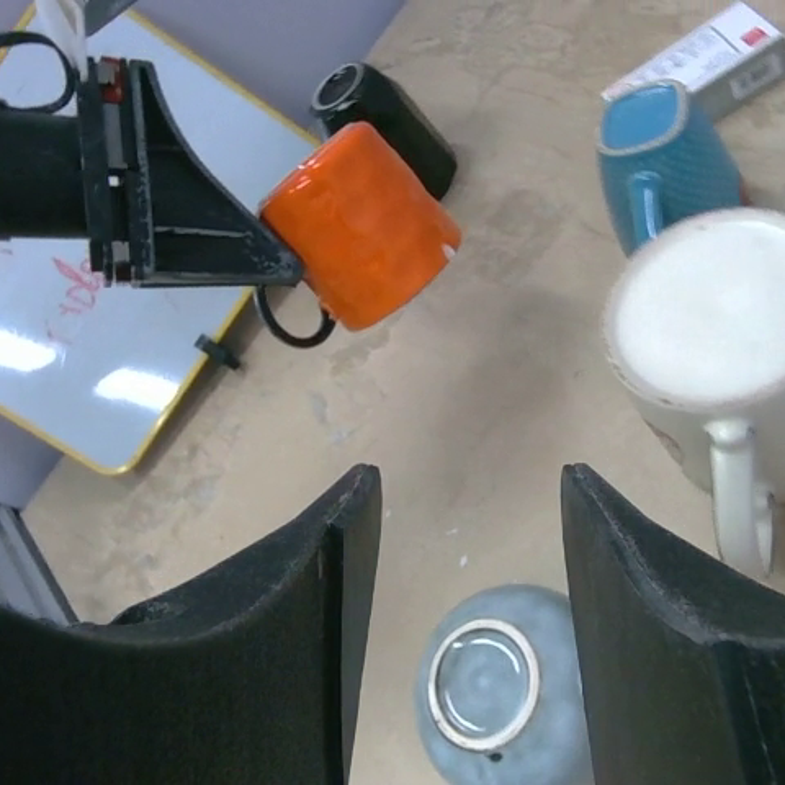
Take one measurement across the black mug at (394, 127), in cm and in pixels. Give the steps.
Actual size ≈ 12.2 cm
Edge pixels: (318, 87), (455, 160)
Size in the image = √((455 − 318)² + (160 − 87)²) = 155 px
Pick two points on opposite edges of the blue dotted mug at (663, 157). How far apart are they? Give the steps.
Actual size ≈ 6.6 cm
Edge pixels: (602, 185), (717, 133)
Size in the image = √((717 − 602)² + (185 − 133)²) = 126 px
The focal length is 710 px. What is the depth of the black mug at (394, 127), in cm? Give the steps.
Depth = focal length × actual size ÷ size in the image = 710 × 12.2 ÷ 155 = 55.9 cm
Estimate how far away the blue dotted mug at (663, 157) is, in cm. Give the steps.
Depth = focal length × actual size ÷ size in the image = 710 × 6.6 ÷ 126 = 37.2 cm
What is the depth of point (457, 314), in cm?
52.7
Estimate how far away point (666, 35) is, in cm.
55.3
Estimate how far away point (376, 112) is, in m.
0.533
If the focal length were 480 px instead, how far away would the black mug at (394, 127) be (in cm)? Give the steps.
Depth = focal length × actual size ÷ size in the image = 480 × 12.2 ÷ 155 = 37.8 cm
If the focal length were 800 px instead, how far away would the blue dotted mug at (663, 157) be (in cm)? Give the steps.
Depth = focal length × actual size ÷ size in the image = 800 × 6.6 ÷ 126 = 41.9 cm
